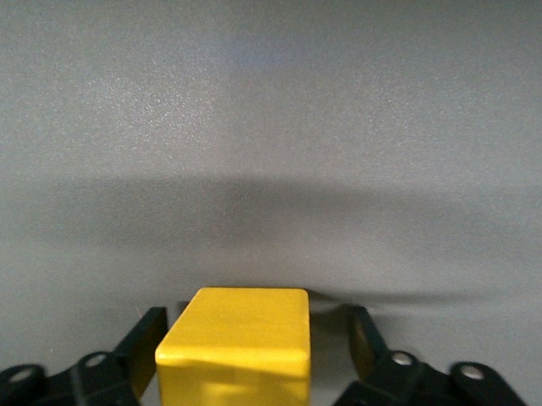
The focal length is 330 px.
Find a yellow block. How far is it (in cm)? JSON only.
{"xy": [235, 350], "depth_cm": 10.4}
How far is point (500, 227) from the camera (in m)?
0.139
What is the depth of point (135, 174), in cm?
14.7
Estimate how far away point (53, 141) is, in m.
0.147
